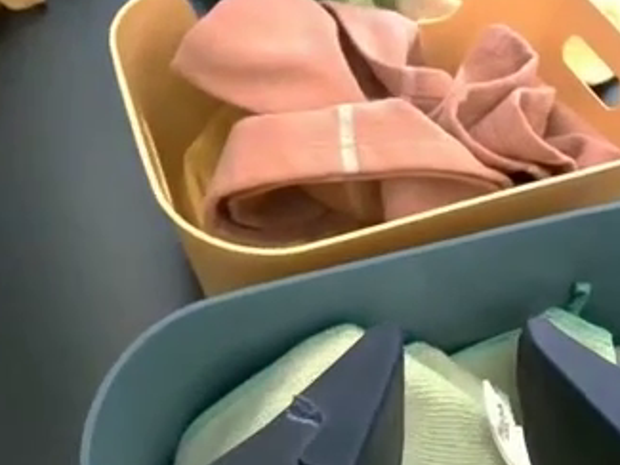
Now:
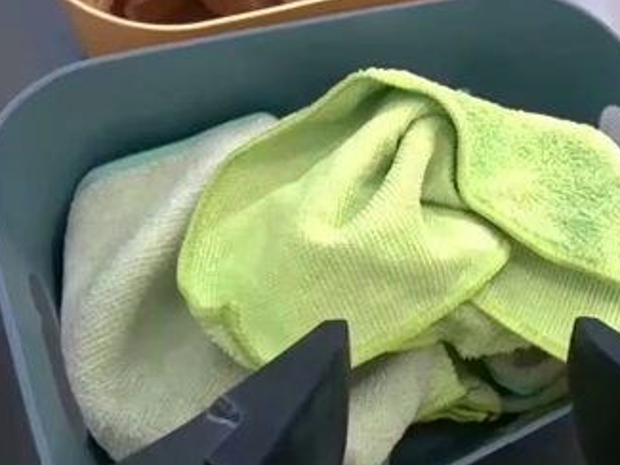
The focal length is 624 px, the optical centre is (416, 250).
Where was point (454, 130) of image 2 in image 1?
hidden
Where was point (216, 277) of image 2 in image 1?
out of view
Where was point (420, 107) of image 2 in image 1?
hidden
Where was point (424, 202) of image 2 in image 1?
out of view
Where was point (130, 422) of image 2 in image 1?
out of view
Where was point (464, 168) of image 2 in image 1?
hidden
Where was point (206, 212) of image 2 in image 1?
out of view
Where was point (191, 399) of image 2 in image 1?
out of view
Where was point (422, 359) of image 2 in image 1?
out of view
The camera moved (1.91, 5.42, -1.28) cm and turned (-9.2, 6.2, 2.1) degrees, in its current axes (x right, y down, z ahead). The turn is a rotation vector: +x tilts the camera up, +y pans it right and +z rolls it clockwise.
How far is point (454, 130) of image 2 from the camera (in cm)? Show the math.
Match in image 1: hidden, so can't triangulate
Depth by eye ≈ 23.5 cm
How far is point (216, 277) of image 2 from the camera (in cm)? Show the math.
Match in image 1: out of view, so can't triangulate
Depth by eye ≈ 20.9 cm
